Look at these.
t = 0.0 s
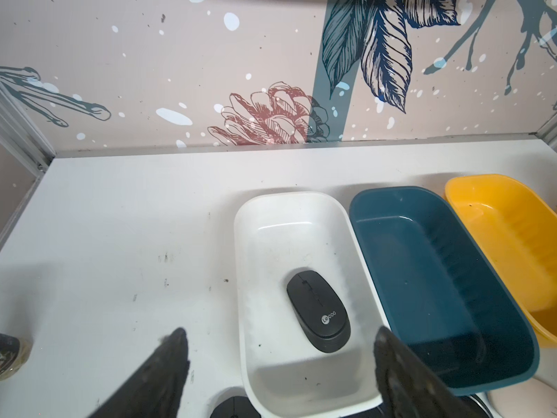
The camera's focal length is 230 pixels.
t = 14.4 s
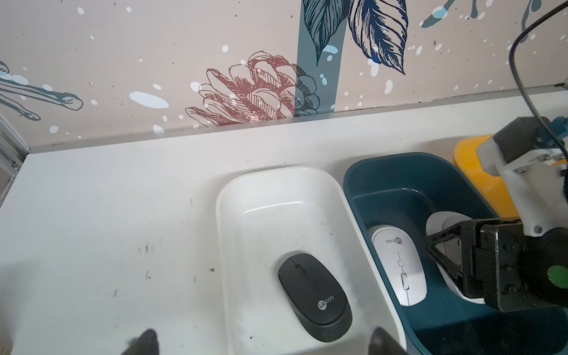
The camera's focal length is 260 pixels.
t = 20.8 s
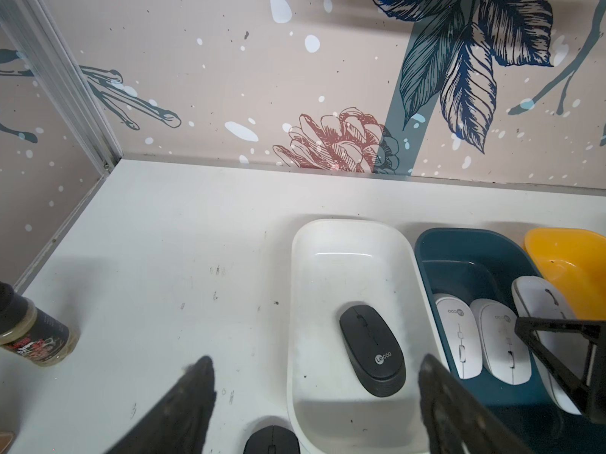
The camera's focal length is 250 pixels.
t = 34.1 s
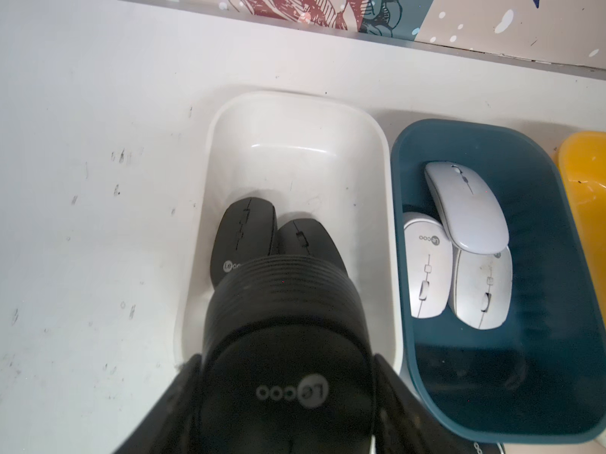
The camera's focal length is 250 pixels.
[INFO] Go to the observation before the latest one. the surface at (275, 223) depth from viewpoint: 17.1 inches
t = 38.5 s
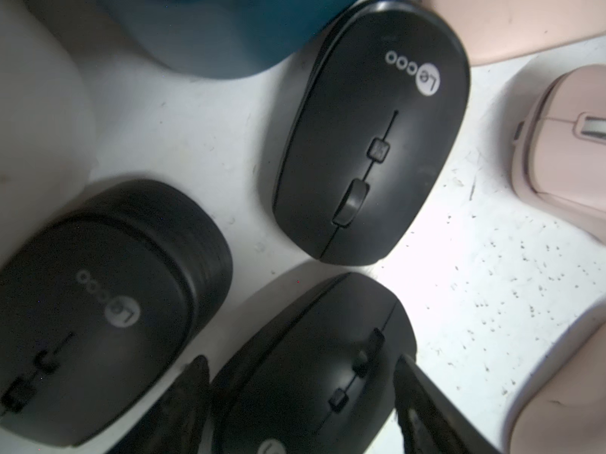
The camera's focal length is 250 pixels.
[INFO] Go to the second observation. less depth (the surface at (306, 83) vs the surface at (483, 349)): the surface at (483, 349)
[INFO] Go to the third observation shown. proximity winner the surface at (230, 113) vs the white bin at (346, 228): the white bin at (346, 228)
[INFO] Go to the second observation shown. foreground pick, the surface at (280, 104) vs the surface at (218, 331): the surface at (218, 331)
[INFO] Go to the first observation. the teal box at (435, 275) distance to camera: 14.2 inches
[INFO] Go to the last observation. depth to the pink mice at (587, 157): 4.0 inches
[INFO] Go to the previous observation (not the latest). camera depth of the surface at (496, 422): 8.0 inches
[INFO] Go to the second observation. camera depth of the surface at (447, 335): 11.9 inches
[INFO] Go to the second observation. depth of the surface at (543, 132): 9.1 inches
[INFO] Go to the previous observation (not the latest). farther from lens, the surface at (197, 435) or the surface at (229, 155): the surface at (229, 155)
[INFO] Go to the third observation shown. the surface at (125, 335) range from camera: 12.6 inches
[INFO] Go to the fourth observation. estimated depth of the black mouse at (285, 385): 2.8 inches
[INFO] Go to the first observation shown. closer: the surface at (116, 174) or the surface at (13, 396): the surface at (13, 396)
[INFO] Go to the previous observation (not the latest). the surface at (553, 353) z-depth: 9.8 inches
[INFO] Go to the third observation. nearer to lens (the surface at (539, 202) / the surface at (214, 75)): the surface at (214, 75)
